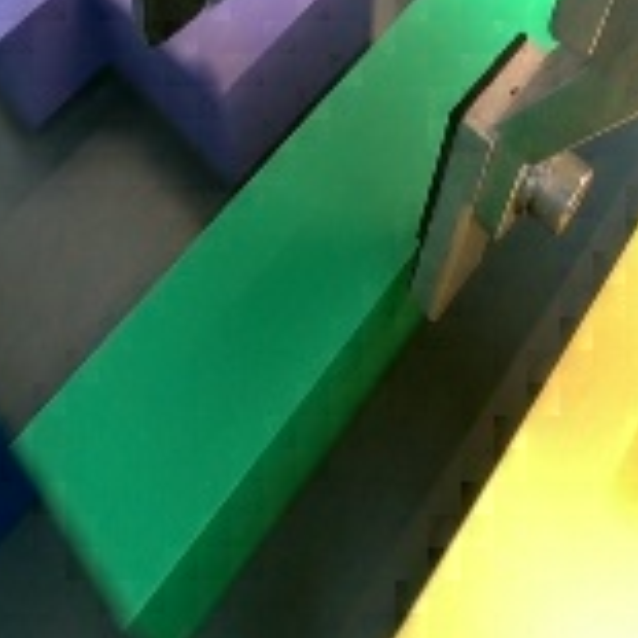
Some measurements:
Determine the distance from the spot at (232, 598) to the spot at (249, 570). Report lengths in metres.

0.006

Find the depth of the spot at (249, 570). Report lengths in metres.

0.151

Find the depth of the spot at (96, 269). Report lengths in metres.

0.181

The spot at (520, 467) closer than 0.2 meters to the lens? Yes or no?

yes

please estimate depth for the spot at (500, 203)
Report lengths in metres.

0.109

Based on this photo, what's the distance between the spot at (51, 623) and the spot at (500, 203)? Report lengths in metres.

0.118

